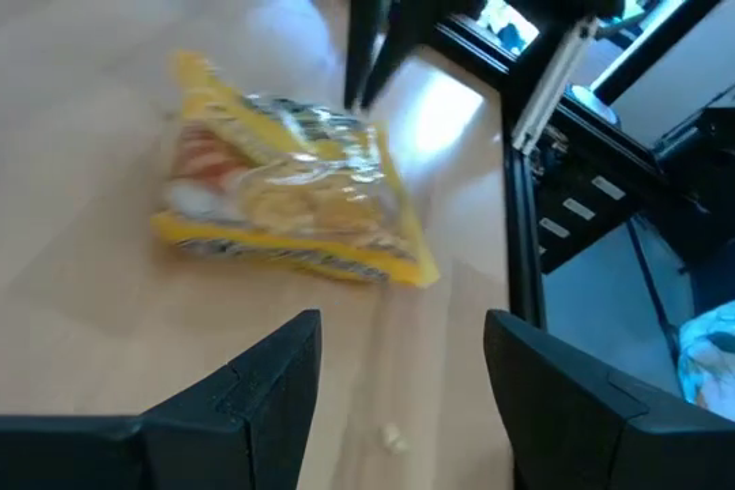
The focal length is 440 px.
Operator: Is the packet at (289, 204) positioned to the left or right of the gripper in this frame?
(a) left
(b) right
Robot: a
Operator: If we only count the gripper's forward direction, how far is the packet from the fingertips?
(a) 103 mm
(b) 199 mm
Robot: a
